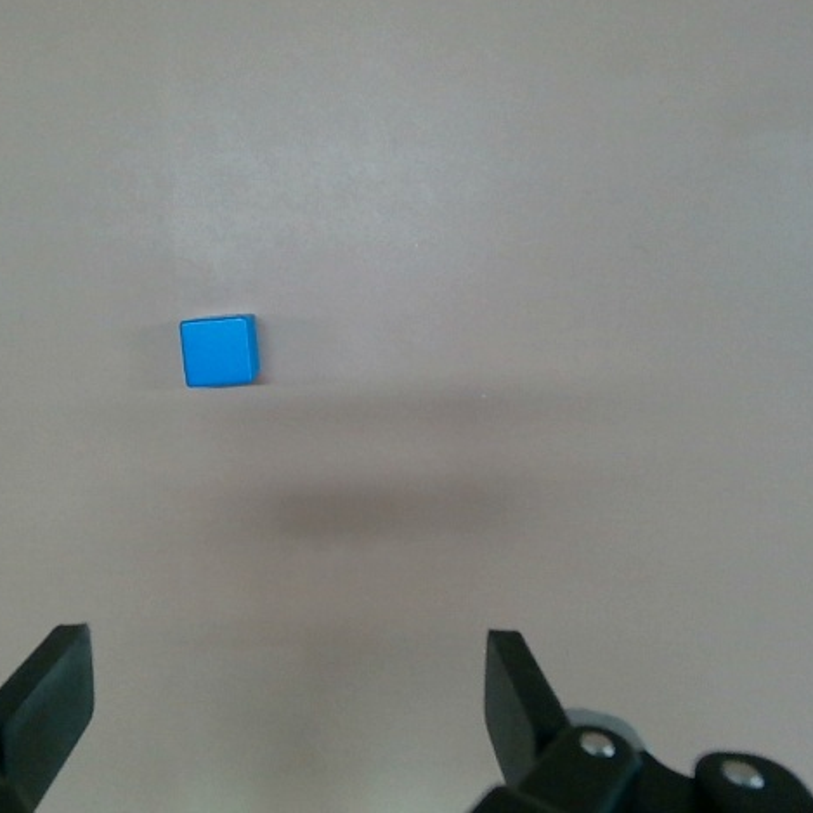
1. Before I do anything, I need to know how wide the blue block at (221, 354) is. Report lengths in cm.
Roughly 5 cm.
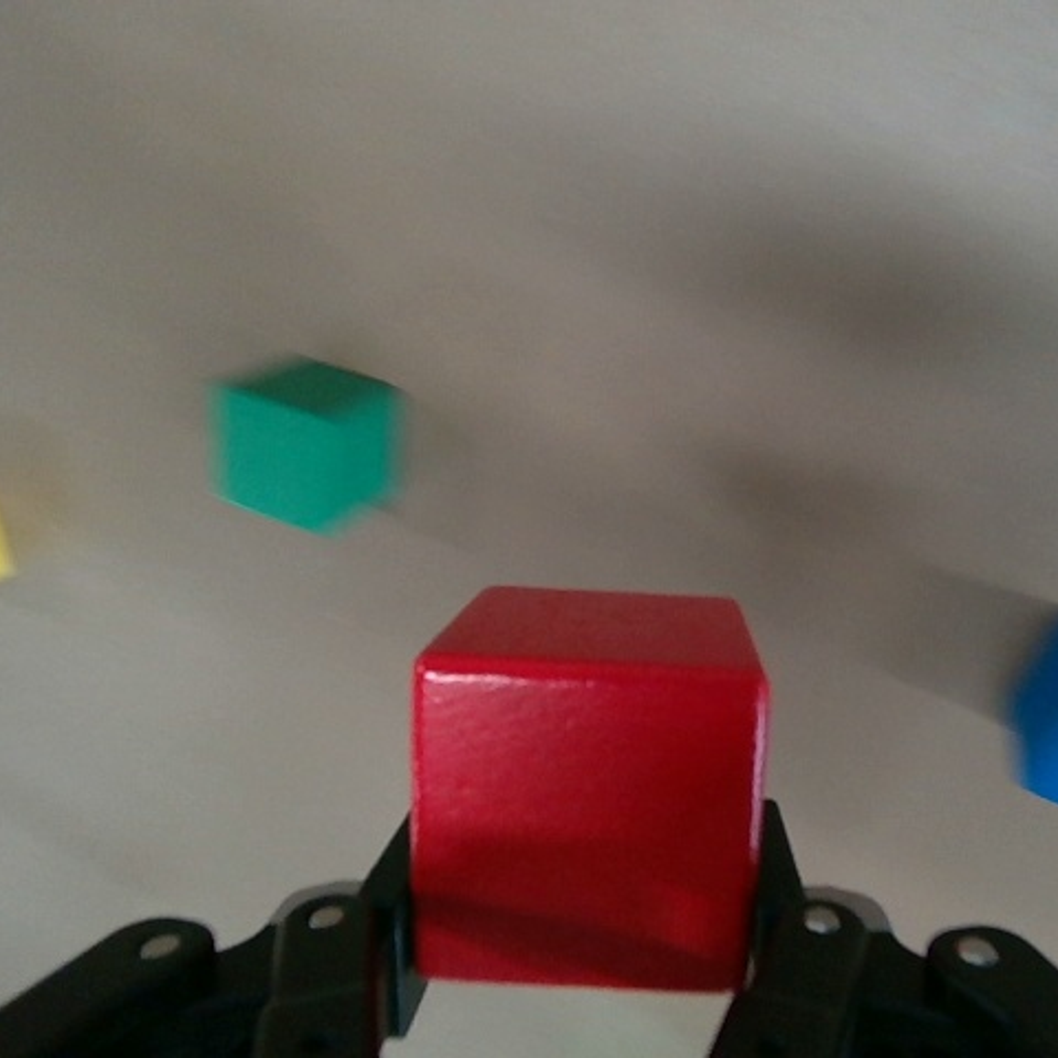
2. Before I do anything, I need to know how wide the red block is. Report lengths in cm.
Roughly 5 cm.
